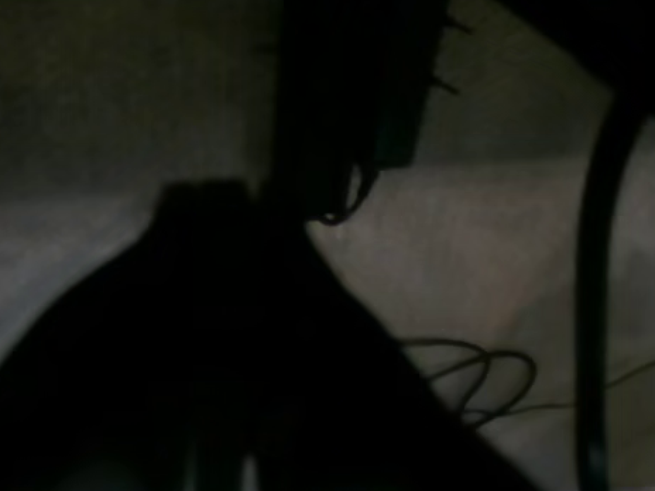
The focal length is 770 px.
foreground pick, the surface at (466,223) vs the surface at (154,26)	The surface at (154,26)
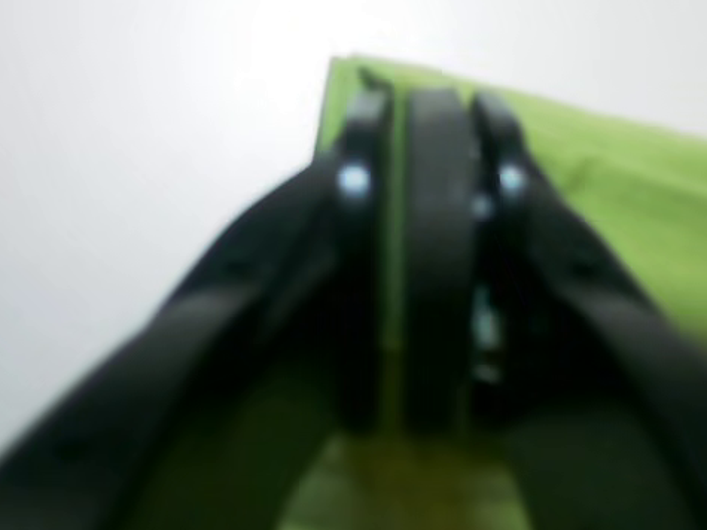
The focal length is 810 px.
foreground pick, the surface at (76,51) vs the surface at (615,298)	The surface at (615,298)
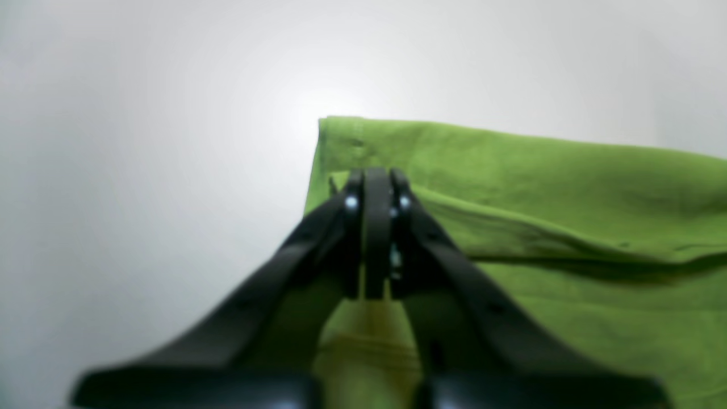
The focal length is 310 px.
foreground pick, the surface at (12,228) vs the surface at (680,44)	The surface at (12,228)
